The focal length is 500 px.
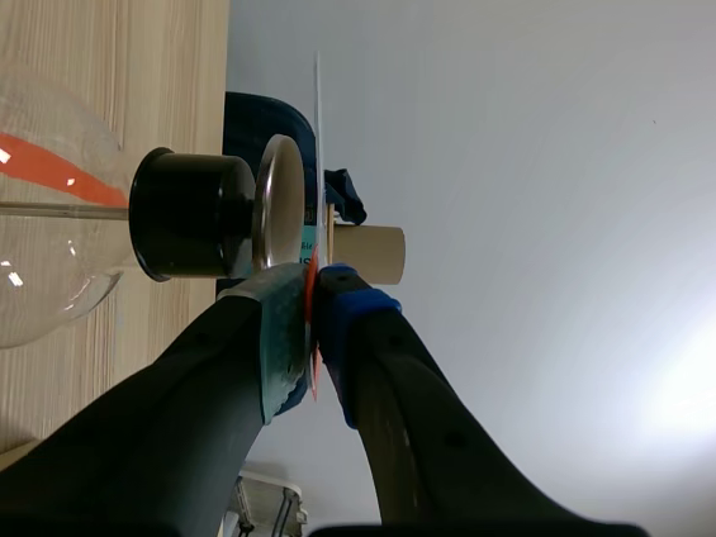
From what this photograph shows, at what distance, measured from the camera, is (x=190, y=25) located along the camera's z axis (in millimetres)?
437

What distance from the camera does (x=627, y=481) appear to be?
1.83m

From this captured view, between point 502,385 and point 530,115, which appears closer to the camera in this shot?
point 530,115

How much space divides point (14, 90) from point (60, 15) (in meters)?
0.06

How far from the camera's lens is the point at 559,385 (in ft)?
4.86

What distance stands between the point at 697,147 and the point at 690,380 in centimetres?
76.9

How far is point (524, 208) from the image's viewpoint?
42.84 inches

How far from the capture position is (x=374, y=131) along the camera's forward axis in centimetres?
99.1

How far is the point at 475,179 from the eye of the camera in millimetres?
1048

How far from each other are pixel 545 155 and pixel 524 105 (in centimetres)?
12.0

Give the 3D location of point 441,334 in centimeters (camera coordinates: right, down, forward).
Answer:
(23.1, 18.4, 137.4)

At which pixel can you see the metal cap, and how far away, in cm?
(279, 203), 13.1 cm

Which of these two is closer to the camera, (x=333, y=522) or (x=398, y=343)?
(x=398, y=343)

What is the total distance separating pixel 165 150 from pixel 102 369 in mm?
227

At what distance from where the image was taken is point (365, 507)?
2.13 meters

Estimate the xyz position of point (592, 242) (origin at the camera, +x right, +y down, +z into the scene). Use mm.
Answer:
(539, -60, 1133)

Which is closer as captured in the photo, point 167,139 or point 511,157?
point 167,139

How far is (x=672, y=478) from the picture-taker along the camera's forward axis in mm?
1773
